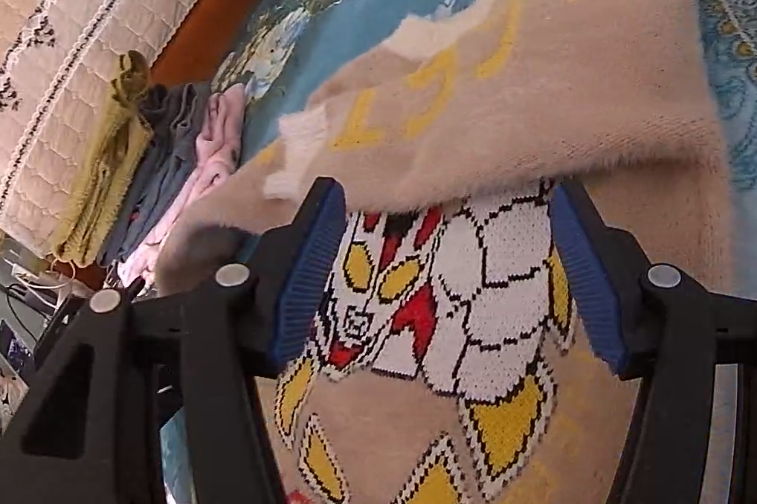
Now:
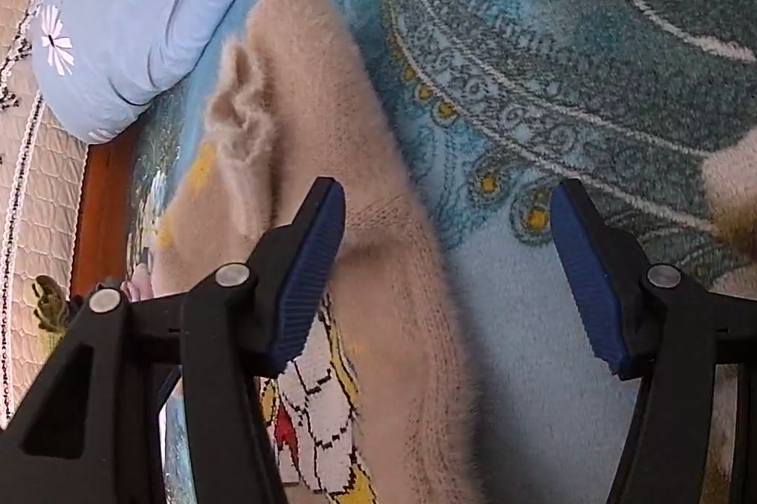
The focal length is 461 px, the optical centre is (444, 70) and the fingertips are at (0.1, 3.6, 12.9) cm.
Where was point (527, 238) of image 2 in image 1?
out of view
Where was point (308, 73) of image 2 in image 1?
out of view
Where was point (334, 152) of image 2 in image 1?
[659, 57]
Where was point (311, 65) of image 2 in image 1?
out of view
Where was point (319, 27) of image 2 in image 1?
out of view
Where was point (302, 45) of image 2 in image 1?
out of view
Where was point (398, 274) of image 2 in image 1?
[692, 193]
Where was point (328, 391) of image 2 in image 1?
[520, 290]
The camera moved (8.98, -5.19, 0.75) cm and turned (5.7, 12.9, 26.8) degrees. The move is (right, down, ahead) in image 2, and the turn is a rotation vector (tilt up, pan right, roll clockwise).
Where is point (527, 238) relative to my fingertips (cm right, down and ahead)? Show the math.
Same point in image 1: out of view, so can't triangulate
Depth ~ 13.9 cm
Right of the camera ~ 2.7 cm
Down from the camera ~ 5.4 cm
From the fingertips = (right, down, depth) - fingertips = (2.7, 5.4, 13.9) - (0.1, 3.6, 12.9) = (2.6, 1.8, 1.0) cm
Between the fingers? no
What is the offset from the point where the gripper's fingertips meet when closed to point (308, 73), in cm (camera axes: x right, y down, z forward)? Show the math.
Same point in image 1: out of view, so can't triangulate
Depth ~ 19.8 cm
Right of the camera ~ -6.1 cm
Down from the camera ~ 0.1 cm
From the fingertips = (right, down, depth) - fingertips = (-6.1, 0.1, 19.8) - (0.1, 3.6, 12.9) = (-6.2, -3.5, 6.9) cm
Between the fingers? no
